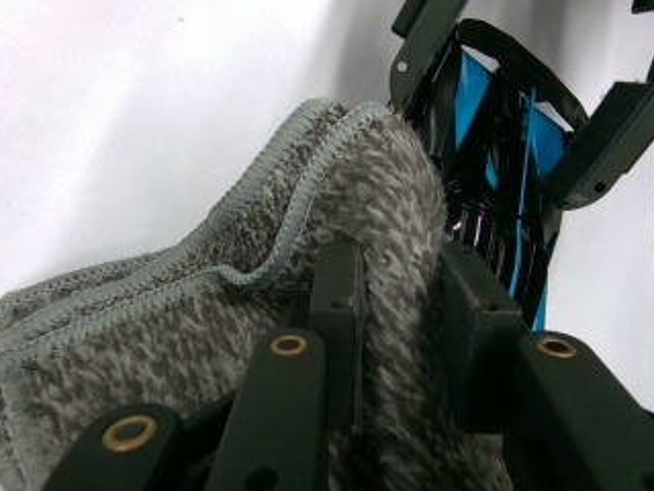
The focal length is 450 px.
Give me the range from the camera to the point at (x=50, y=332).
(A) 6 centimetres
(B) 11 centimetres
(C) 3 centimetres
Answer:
B
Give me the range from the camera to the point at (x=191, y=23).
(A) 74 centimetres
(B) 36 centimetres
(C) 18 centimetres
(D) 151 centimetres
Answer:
C
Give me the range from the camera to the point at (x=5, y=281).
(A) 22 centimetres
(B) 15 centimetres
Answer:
B
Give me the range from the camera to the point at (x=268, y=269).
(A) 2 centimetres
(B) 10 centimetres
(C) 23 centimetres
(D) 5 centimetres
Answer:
B
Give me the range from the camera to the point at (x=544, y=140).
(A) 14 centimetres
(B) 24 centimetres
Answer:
A
